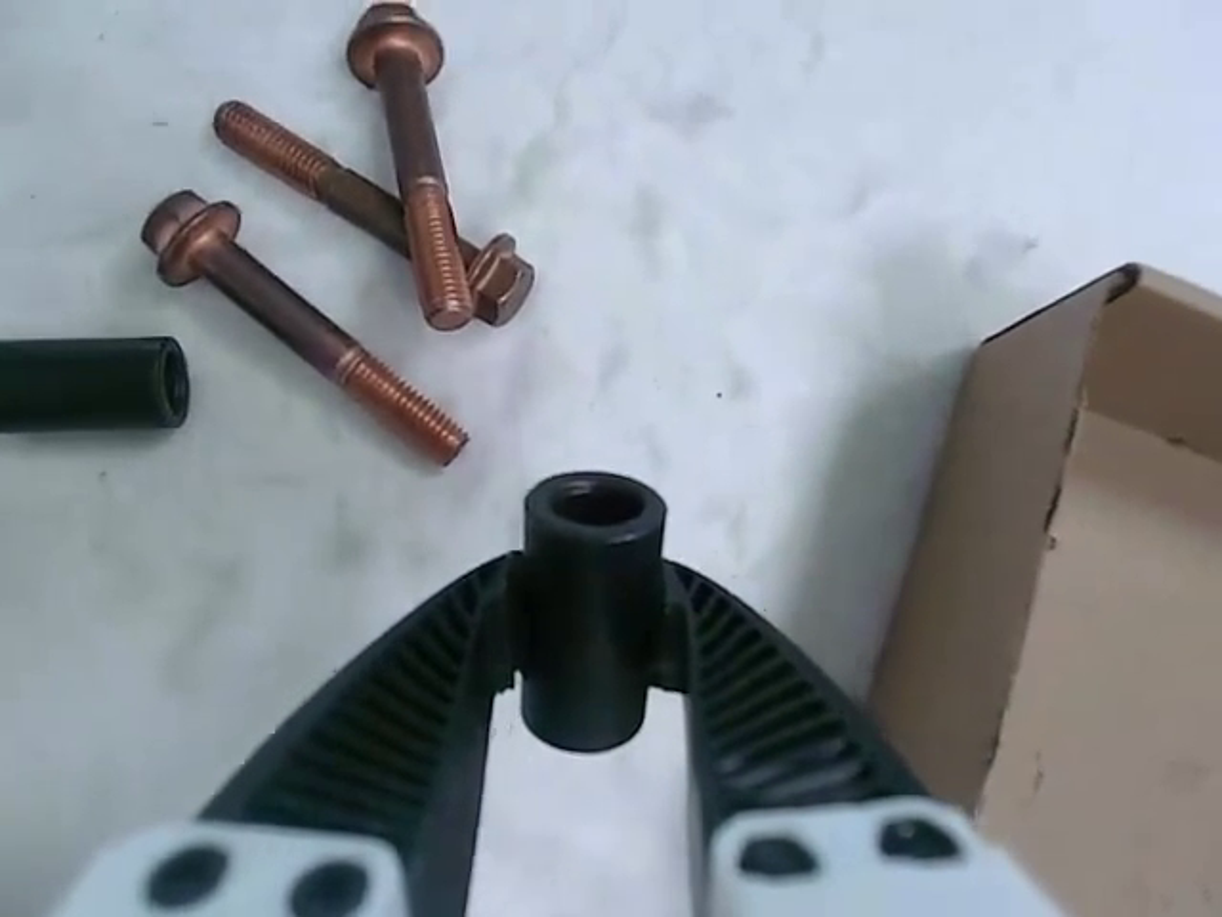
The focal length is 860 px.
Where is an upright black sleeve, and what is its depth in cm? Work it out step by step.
Location: (594, 602)
Edge pixels: (589, 472), (589, 751)
Span in the image = 751 - 472 = 279 px
Actual span ≈ 4.1 cm
Depth = focal length · actual span / span in the image = 860 · 4.1 / 279 = 12.6 cm
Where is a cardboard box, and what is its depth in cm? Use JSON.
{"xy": [1070, 575], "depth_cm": 20.3}
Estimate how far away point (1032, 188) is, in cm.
22.3
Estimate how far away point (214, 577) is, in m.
0.173
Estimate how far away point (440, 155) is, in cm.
18.4
